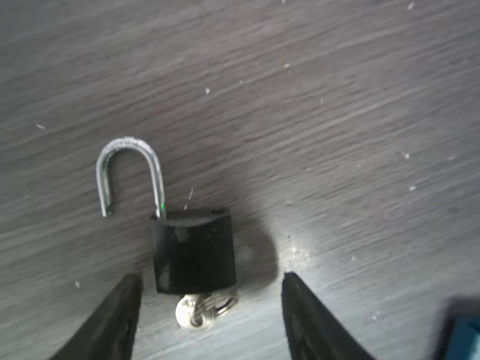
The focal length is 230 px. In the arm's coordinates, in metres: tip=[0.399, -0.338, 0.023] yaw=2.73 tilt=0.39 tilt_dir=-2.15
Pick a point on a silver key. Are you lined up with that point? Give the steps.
Silver key: pixel (192, 310)
Going straight down, the gripper lands at: (206, 289)
Offset right in the picture ≈ -0.005 m
Offset up in the picture ≈ -0.010 m
Picture right, in the arm's axes = (cos(yaw), sin(yaw)) = (cos(2.73), sin(2.73)) = (-0.916, 0.400)
Picture up, in the arm's axes = (-sin(yaw), cos(yaw)) = (-0.400, -0.916)
Move = offset right × picture right + offset up × picture up = -0.005 × (-0.916, 0.400) + (-0.010) × (-0.400, -0.916) = (0.009, 0.007) m
Target = tip + move = (0.399, -0.338) + (0.009, 0.007) = (0.408, -0.331) m
Distance to move = √(0.009² + 0.007²) = 0.011 m
Lined up (within 0.02 m)? 0.011 < 0.02, so yes
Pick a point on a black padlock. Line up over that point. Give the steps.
Black padlock: pixel (193, 252)
Going straight down, the gripper lands at: (206, 289)
Offset right in the picture ≈ -0.005 m
Offset up in the picture ≈ 0.019 m
Picture right, in the arm's axes = (cos(yaw), sin(yaw)) = (cos(2.73), sin(2.73)) = (-0.916, 0.400)
Picture up, in the arm's axes = (-sin(yaw), cos(yaw)) = (-0.400, -0.916)
Move = offset right × picture right + offset up × picture up = -0.005 × (-0.916, 0.400) + 0.019 × (-0.400, -0.916) = (-0.003, -0.019) m
Target = tip + move = (0.399, -0.338) + (-0.003, -0.019) = (0.396, -0.357) m
Distance to move = √((-0.003)² + (-0.019)²) = 0.019 m
Lined up before the move (within 0.02 m)? 0.019 < 0.02, so yes
